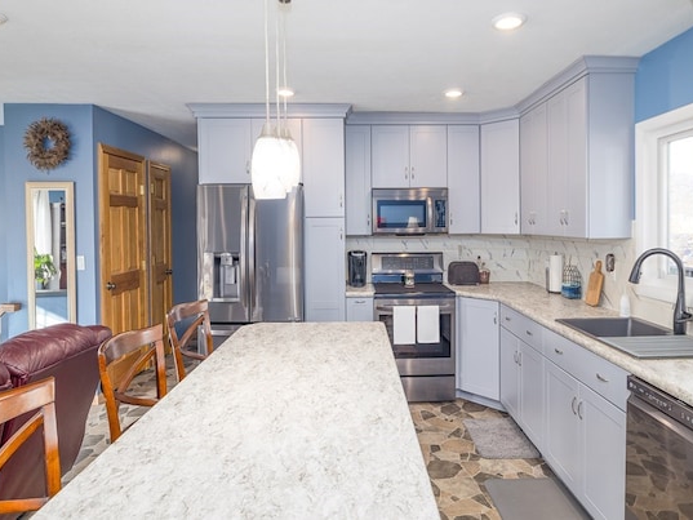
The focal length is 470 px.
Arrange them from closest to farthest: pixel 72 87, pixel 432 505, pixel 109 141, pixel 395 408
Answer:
pixel 432 505 < pixel 395 408 < pixel 72 87 < pixel 109 141

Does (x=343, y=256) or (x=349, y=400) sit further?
(x=343, y=256)

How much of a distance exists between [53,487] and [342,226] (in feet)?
9.72

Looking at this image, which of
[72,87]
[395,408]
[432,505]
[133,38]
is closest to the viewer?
[432,505]

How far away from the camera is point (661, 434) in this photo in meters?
1.66

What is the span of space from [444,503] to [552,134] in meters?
2.52

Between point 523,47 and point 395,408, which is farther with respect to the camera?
point 523,47

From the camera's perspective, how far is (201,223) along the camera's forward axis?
3637mm

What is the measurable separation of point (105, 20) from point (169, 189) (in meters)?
3.46

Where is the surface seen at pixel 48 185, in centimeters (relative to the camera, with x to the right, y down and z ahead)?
(-241, -61, 387)

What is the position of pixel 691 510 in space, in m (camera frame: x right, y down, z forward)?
(1.14, 0.83, 1.53)

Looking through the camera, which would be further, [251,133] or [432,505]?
[251,133]

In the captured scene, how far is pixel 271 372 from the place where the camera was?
1.75 metres

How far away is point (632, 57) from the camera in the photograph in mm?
2730

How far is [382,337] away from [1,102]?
3.72 metres

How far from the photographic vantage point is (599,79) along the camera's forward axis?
2795mm

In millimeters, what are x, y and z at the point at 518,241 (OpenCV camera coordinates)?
(1642, -172, 4458)

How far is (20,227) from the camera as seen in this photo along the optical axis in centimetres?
388

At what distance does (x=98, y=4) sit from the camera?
2146 mm

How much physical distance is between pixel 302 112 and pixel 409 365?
224cm

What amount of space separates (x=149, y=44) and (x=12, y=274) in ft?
8.12

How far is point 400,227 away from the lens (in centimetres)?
413

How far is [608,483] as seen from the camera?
2.05m
